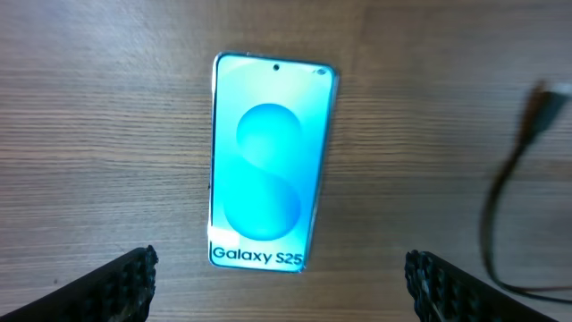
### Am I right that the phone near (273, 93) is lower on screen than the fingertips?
No

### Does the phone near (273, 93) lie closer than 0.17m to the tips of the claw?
Yes

